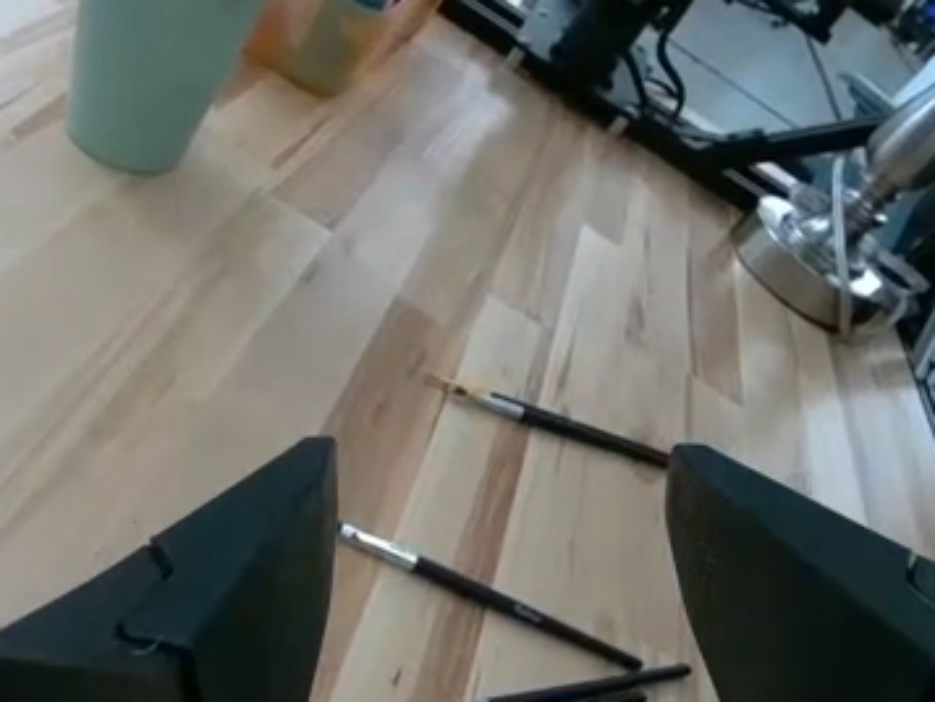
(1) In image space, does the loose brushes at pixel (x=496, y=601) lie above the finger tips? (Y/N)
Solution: N
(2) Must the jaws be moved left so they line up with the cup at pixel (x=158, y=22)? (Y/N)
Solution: Y
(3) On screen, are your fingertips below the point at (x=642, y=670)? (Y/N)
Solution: N
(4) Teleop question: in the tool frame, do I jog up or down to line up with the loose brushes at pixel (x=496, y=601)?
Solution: down
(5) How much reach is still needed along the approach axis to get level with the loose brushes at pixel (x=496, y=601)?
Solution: 17.6 centimeters
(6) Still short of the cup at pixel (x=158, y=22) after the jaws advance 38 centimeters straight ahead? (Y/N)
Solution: N
